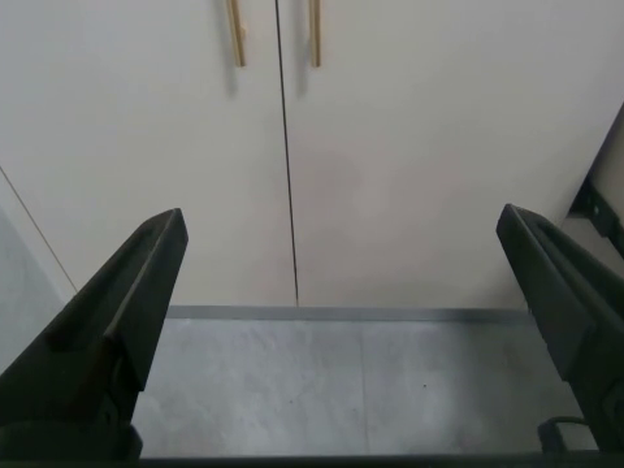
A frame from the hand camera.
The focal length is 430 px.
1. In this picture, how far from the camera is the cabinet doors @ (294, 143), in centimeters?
approx. 55.2 centimeters
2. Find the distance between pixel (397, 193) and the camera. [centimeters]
approx. 60.3 centimeters
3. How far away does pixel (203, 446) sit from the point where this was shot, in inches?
approx. 27.7 inches
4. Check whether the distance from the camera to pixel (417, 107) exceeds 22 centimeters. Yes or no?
yes
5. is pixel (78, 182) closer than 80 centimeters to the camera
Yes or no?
yes
